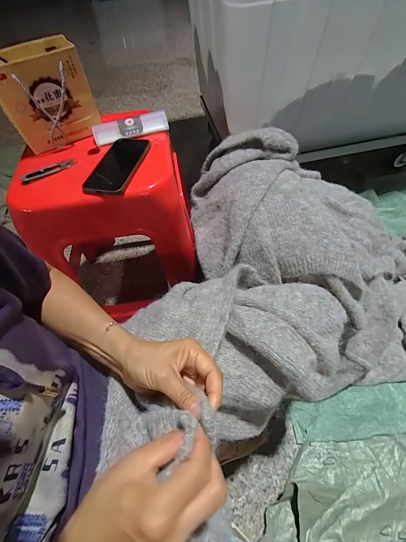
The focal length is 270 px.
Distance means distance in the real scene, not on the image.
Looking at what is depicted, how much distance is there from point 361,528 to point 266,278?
54.5cm

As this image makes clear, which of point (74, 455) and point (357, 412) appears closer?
point (74, 455)

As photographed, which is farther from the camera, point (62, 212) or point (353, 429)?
point (353, 429)

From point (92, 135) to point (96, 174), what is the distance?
0.082 meters

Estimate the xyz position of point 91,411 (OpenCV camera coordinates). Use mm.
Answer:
(-124, 157, 305)

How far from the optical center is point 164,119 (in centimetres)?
55.2

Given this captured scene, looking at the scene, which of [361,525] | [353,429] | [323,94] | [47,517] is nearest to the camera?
[47,517]

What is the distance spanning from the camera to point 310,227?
1.668ft

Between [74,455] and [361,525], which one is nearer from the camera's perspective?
[74,455]

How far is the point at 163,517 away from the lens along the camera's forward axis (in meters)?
0.197

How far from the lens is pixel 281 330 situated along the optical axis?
0.424 meters

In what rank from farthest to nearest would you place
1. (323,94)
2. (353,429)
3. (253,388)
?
(323,94) > (353,429) > (253,388)

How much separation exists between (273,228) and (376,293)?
0.341 metres

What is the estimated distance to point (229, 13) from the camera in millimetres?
634

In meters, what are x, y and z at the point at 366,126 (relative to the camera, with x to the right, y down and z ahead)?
(0.567, -0.500, 0.947)

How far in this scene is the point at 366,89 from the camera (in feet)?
2.709

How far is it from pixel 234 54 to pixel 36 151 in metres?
0.570

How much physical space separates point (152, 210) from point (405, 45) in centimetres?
83.0

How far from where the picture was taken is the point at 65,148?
0.552 metres

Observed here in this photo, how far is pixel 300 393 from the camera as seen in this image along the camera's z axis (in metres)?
0.442

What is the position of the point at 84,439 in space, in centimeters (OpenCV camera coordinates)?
(-12.3, 17.5, 28.5)

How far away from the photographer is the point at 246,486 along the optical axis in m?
0.620

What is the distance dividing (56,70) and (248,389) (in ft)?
1.987
